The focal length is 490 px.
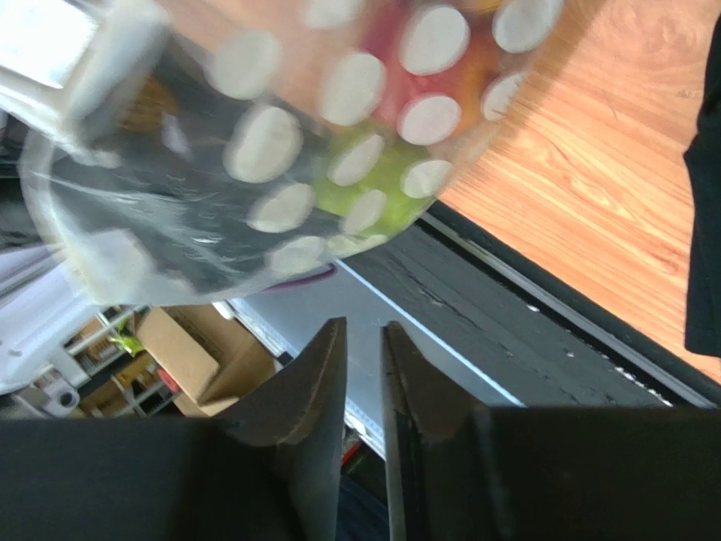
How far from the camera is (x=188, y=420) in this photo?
0.034 m

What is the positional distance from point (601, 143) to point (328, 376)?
0.226m

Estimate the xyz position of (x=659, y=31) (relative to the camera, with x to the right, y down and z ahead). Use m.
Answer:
(0.130, -0.104, 0.207)

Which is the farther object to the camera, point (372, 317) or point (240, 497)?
point (372, 317)

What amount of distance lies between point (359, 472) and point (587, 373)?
78.9cm

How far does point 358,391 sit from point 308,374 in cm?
66.8

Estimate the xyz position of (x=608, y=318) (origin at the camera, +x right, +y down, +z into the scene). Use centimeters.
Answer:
(16.7, 3.2, 32.3)

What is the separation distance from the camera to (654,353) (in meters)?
0.313

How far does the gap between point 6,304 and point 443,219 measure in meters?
0.380

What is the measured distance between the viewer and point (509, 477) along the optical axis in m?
0.031

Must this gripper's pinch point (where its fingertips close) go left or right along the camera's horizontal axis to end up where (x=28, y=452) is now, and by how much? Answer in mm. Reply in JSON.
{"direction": "left", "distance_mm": 23}

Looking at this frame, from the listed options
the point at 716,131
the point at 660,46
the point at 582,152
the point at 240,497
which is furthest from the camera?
the point at 582,152

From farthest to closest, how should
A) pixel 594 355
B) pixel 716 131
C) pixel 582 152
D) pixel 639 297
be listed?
pixel 594 355
pixel 639 297
pixel 582 152
pixel 716 131

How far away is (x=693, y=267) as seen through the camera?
0.252 meters

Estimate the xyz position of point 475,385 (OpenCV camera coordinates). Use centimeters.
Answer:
(11.5, 11.5, 48.7)

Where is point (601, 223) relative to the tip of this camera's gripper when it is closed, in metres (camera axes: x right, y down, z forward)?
(0.141, -0.044, 0.133)

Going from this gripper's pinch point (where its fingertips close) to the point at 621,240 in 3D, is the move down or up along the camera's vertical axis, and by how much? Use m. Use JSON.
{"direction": "up", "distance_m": 0.034}

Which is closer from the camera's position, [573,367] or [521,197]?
[521,197]

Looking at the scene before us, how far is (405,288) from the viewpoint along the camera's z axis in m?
0.473

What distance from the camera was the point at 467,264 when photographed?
1.285ft

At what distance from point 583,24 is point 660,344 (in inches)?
7.85

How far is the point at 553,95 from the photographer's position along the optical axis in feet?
0.848

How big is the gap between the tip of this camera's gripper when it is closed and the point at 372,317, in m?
0.418

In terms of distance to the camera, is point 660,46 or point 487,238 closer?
point 660,46

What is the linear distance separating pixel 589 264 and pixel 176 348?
4.057 ft

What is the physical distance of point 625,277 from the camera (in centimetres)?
29.3

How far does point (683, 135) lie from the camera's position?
0.224 metres
